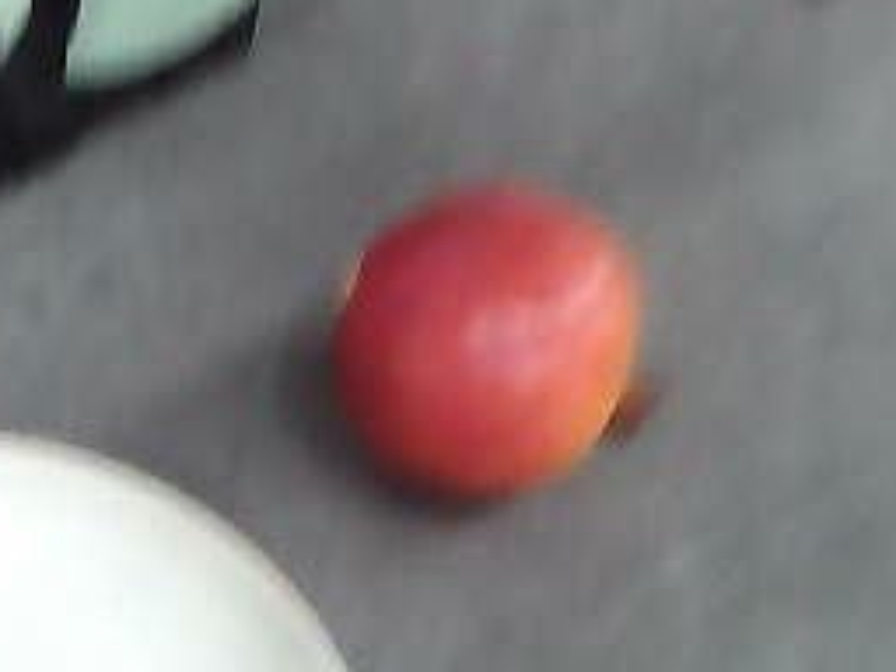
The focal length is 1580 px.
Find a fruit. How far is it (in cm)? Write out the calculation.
Pixel: (484, 337)
Edges: (488, 183), (488, 495)
Apparent span = 495 - 183 = 312 px
True span ~ 8.5 cm
Distance from the camera = focal length * true span / apparent span = 1580 * 8.5 / 312 = 43.0 cm
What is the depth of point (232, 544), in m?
0.41
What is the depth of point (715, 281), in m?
0.52
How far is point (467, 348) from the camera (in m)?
0.41
